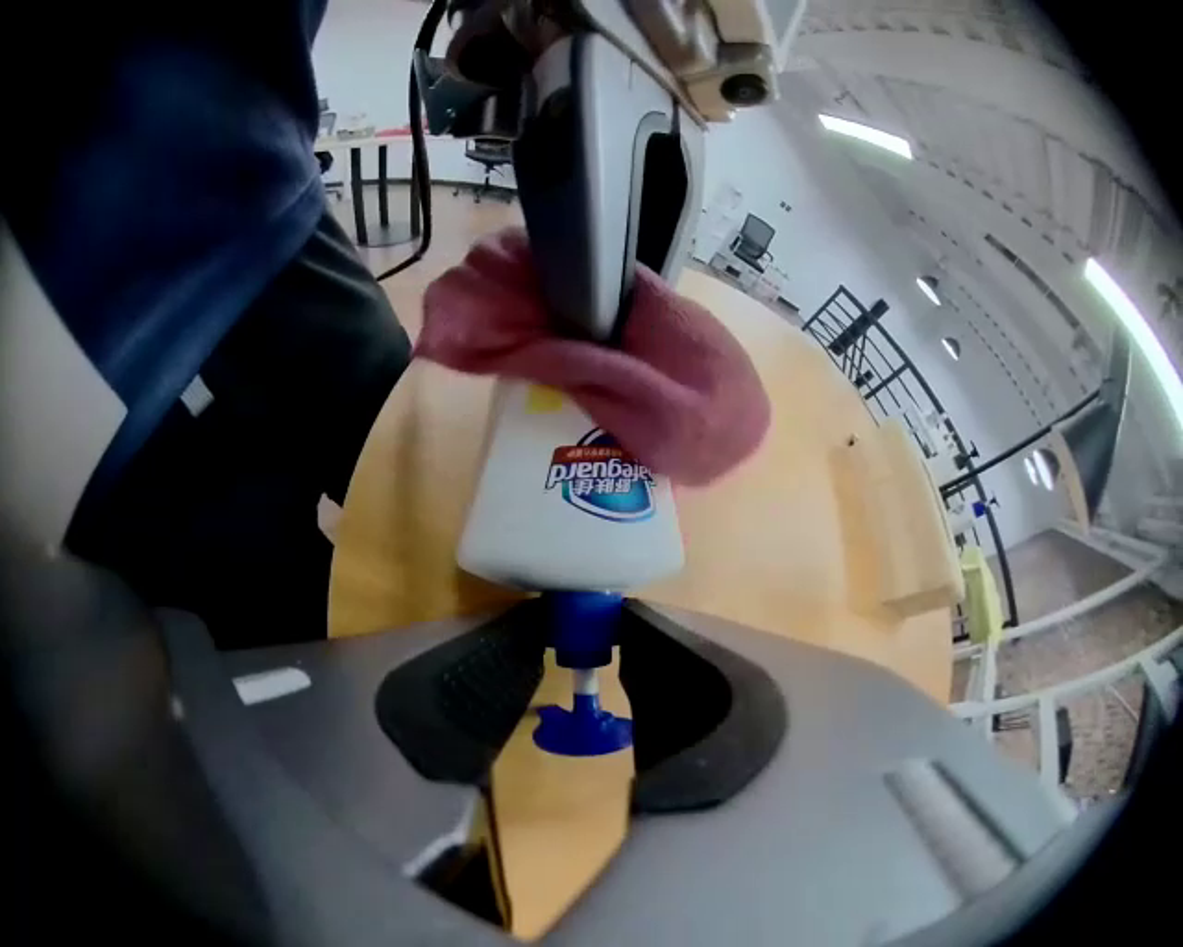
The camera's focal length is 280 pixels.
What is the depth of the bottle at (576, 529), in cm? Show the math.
Physical size ≈ 5.7 cm
Edges: (563, 588), (600, 429)
Apparent size = √((600 − 563)² + (588 − 429)²) = 163 px
Distance = focal length × physical size ÷ apparent size = 280 × 5.7 ÷ 163 = 9.8 cm
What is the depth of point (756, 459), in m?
0.228
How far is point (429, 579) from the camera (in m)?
0.113
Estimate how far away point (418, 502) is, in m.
0.128
